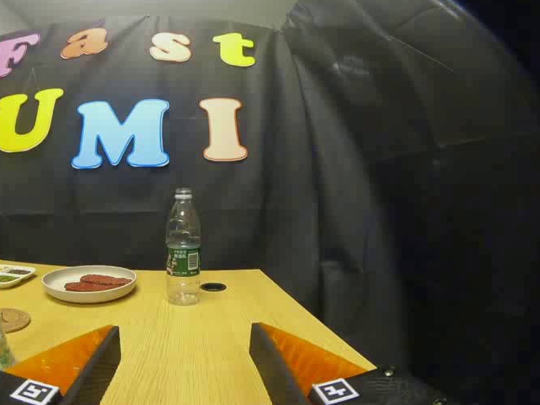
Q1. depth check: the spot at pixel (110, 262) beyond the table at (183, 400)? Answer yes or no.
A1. yes

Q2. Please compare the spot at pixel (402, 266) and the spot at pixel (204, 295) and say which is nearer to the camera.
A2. the spot at pixel (204, 295)

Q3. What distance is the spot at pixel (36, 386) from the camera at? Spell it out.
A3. four centimetres

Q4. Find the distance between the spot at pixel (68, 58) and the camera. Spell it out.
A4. sixty-seven centimetres

